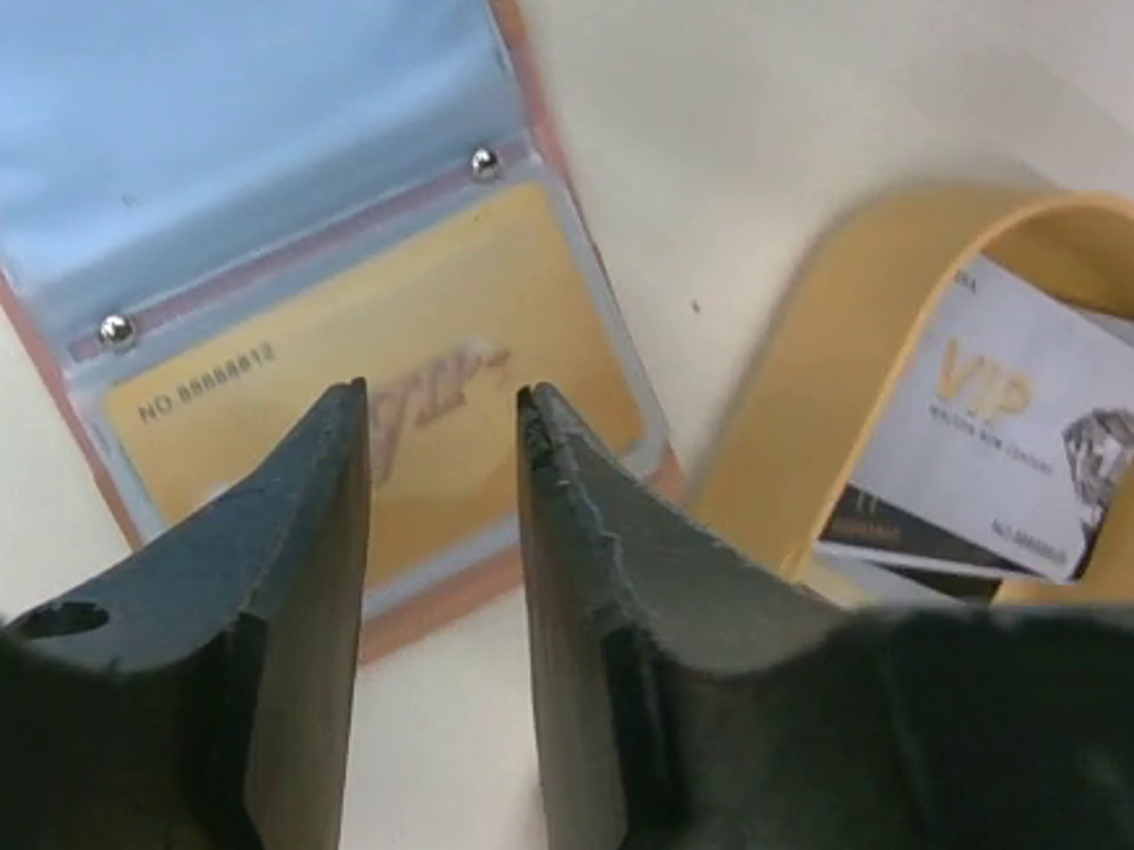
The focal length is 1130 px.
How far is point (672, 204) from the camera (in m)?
0.230
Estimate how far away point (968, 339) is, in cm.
23.4
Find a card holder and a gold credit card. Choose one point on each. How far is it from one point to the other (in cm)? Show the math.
Card holder: at (185, 14), depth ~ 18.8 cm
Gold credit card: at (453, 318), depth ~ 20.5 cm
Difference across the image ~ 6.8 cm
Depth difference = 20.5 - 18.8 = 1.7 cm
Straight-line distance = sqrt(difference across the image**2 + depth difference**2) = sqrt(6.8**2 + 1.7**2) = 7.0 cm
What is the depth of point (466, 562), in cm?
21.8
